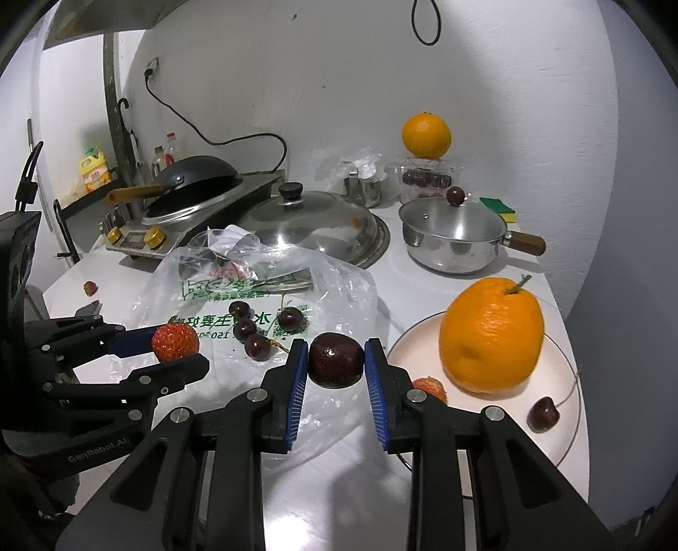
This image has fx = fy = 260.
The cherry @ (336, 360) has a depth from the camera of 0.11 meters.
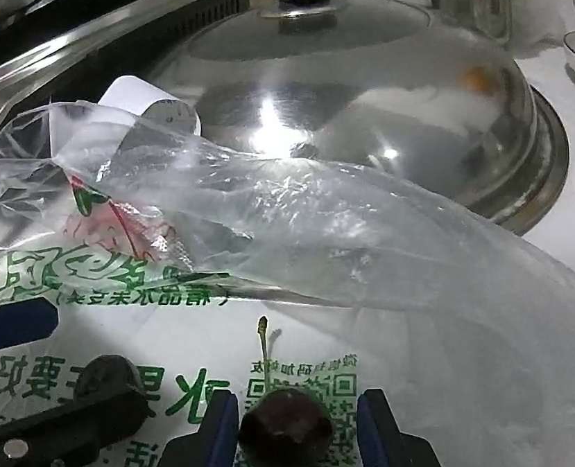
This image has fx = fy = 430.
Pixel (279, 297) has a depth from the camera of 0.17 meters.
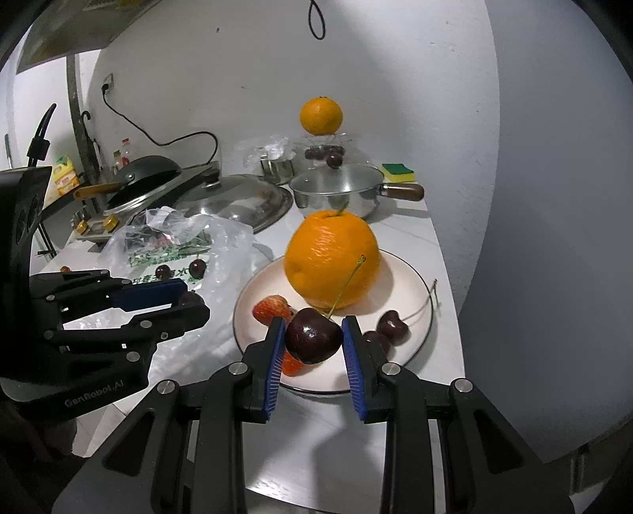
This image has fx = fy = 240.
Pixel (149, 170) has a depth from the camera of 0.58 meters.
